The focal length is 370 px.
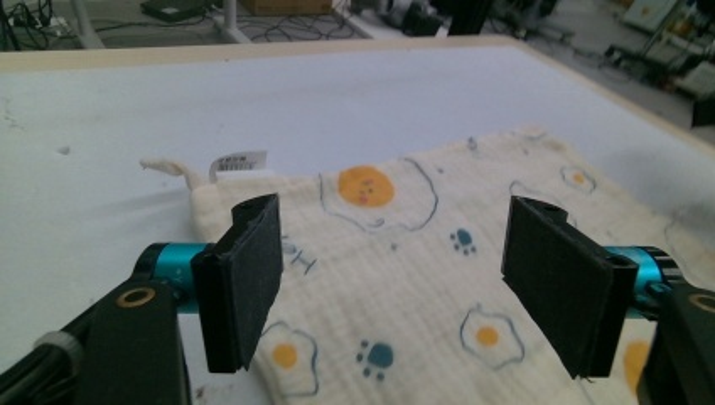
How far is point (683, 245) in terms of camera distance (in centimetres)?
25.0

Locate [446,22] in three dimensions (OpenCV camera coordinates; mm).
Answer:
(567, -1156, 2343)

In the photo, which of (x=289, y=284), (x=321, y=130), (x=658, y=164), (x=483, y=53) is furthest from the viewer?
(x=483, y=53)

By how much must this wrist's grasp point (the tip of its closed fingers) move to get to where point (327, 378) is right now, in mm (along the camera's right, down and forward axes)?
(-21, 61, 27)

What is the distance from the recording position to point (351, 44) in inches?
16.13

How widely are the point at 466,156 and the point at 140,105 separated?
22.9cm

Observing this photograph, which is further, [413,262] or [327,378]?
[413,262]

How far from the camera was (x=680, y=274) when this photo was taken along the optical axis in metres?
0.07

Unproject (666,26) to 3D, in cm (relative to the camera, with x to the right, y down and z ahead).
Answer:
(281.9, -160.8, 331.8)

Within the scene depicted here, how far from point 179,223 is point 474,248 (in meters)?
0.16

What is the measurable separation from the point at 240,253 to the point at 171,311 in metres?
0.02

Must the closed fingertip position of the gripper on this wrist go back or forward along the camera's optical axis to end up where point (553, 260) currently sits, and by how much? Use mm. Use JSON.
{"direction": "back", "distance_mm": 33}

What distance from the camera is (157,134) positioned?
222 mm

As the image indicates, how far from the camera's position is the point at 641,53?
291.9 centimetres

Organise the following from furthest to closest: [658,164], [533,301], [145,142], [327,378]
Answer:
1. [658,164]
2. [145,142]
3. [327,378]
4. [533,301]

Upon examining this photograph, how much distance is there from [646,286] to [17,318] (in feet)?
0.64

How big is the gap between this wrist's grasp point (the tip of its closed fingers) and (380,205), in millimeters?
104

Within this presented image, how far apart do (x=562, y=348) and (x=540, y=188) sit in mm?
213

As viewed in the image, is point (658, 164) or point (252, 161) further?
point (658, 164)

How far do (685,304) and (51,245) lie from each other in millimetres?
211

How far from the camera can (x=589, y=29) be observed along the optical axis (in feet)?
11.83

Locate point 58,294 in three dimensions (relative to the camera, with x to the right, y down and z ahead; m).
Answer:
(-0.118, 0.036, 0.143)

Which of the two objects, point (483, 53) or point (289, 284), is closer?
point (289, 284)

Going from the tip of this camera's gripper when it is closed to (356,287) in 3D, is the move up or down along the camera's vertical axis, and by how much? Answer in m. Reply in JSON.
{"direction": "down", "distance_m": 0.033}

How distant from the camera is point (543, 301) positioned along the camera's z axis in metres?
0.08

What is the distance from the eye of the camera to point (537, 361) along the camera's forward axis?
163 mm

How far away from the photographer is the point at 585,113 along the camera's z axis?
0.38 metres
